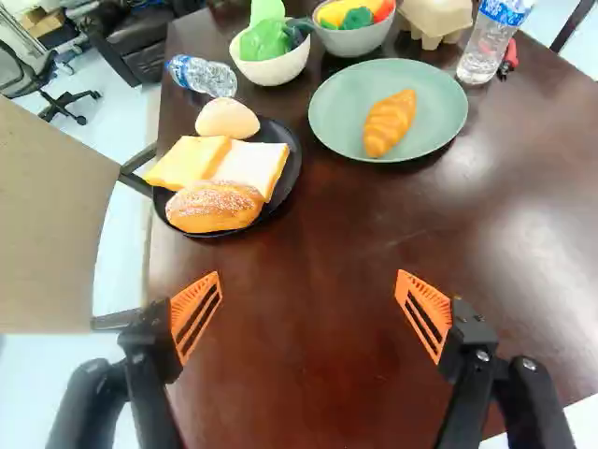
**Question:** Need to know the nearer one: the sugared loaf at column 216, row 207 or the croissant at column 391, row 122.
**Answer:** sugared loaf

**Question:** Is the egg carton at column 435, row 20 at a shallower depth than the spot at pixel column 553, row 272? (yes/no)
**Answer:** No

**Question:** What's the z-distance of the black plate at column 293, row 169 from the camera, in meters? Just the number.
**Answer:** 0.354

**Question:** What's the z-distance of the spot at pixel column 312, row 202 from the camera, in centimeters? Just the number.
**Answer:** 33.1

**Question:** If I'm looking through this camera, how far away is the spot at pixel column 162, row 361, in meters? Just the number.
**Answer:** 0.110

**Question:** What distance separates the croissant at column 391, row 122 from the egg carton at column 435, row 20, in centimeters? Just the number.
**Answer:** 27.3

